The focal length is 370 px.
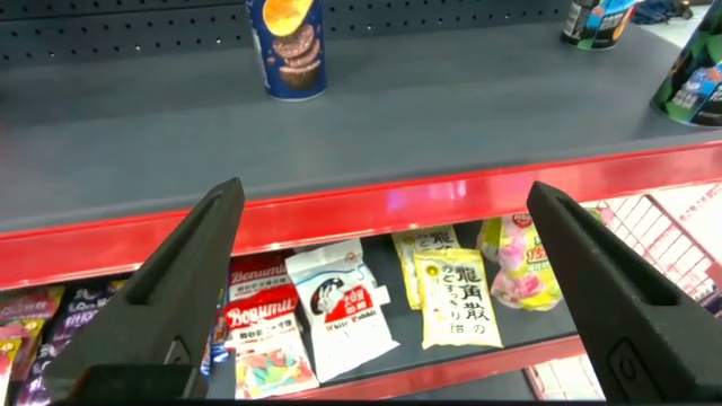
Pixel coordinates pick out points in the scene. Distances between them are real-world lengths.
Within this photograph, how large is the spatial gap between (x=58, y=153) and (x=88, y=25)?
0.712 feet

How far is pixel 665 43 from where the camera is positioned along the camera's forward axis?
47.6 cm

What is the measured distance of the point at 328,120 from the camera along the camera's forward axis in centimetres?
35.1

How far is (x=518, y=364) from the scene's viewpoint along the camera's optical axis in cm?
64.1

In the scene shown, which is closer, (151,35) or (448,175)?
(448,175)

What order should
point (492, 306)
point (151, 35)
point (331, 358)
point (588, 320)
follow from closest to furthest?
point (588, 320)
point (151, 35)
point (331, 358)
point (492, 306)

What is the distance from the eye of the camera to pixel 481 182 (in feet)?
0.970

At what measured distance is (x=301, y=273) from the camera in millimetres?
664

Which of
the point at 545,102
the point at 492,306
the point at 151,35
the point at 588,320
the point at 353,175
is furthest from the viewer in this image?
the point at 492,306

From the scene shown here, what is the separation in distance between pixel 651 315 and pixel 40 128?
475 mm

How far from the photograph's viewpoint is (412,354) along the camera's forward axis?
2.021 ft

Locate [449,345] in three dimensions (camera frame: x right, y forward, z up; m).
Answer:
(0.149, 0.624, -0.229)

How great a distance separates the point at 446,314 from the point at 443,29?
45.2 cm

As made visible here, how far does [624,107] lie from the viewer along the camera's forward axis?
359 mm

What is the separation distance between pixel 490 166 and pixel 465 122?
0.213ft

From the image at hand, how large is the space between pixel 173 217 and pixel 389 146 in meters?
0.179

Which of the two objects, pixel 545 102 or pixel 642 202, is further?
pixel 642 202

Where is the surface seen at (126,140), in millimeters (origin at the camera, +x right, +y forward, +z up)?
(-215, 335, 64)

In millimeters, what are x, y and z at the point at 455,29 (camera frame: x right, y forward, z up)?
(134, 525, 258)

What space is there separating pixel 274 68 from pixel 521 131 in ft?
0.786

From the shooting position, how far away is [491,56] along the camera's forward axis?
45.6 centimetres

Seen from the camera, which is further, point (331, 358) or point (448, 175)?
point (331, 358)

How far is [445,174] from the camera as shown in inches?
11.56
